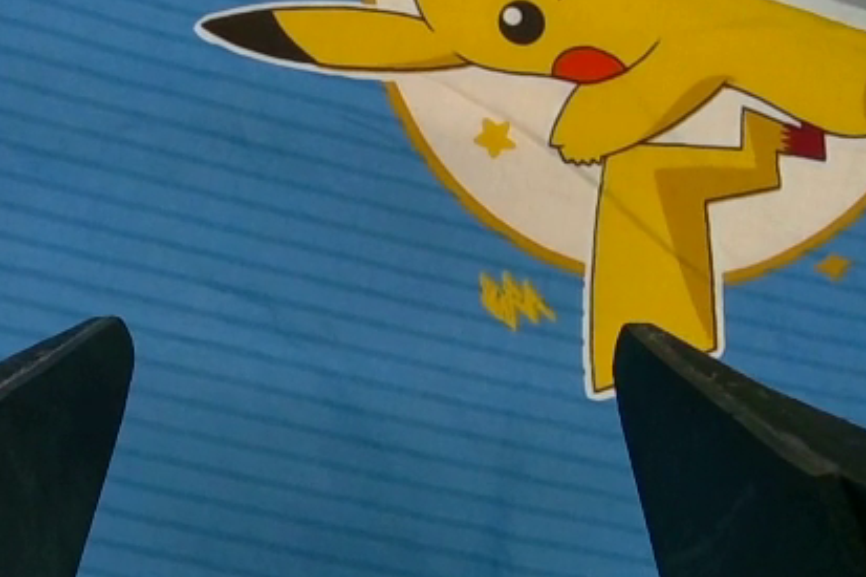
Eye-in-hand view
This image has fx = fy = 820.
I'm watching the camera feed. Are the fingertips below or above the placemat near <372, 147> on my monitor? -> below
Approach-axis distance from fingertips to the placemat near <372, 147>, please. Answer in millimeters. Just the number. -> 155
